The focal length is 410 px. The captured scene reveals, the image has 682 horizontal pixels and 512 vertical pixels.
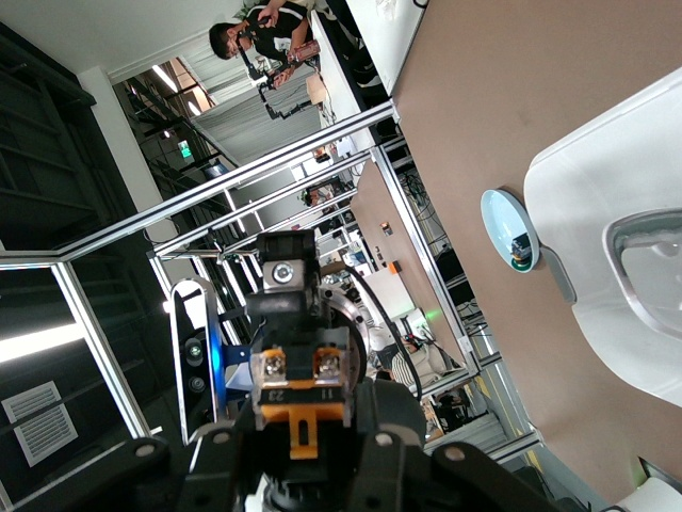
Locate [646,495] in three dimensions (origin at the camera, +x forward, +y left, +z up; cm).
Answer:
(68.7, -50.7, -39.8)

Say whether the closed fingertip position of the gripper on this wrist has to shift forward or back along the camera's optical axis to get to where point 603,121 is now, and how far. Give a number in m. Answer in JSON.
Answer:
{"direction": "forward", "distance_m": 0.117}

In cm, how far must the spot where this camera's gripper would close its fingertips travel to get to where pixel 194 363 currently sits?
11.2

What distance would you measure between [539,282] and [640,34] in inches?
20.71

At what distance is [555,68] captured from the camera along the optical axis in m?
0.525

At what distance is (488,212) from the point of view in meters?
0.885

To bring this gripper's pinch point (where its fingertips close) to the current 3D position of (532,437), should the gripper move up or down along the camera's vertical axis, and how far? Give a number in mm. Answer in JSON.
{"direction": "down", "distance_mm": 529}

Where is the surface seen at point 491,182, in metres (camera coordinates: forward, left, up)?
(0.858, -0.309, 0.156)

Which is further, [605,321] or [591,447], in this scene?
[591,447]

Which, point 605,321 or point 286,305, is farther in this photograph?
point 605,321

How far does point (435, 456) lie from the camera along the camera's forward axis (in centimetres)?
11.0

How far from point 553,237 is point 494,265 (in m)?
0.666

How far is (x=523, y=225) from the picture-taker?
75.6cm

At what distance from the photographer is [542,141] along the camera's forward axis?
0.617 metres

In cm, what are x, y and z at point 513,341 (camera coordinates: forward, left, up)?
(116.8, -48.2, -23.9)

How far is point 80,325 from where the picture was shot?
128.8 cm

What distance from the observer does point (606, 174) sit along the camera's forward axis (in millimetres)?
295

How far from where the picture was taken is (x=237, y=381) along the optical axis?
23.7 centimetres

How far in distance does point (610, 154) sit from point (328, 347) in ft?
0.869

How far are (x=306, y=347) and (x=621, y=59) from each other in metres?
0.486

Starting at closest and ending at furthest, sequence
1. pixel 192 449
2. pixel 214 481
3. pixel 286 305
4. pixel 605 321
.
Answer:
pixel 214 481 < pixel 192 449 < pixel 286 305 < pixel 605 321

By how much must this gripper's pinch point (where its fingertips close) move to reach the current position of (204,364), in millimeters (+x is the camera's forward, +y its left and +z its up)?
(80, 72, -3)

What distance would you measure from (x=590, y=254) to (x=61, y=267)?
144.9 centimetres

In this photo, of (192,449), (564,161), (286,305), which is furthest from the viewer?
(564,161)

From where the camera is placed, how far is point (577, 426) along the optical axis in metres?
0.974

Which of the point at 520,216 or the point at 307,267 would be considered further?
the point at 520,216

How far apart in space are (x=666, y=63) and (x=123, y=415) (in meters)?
1.517
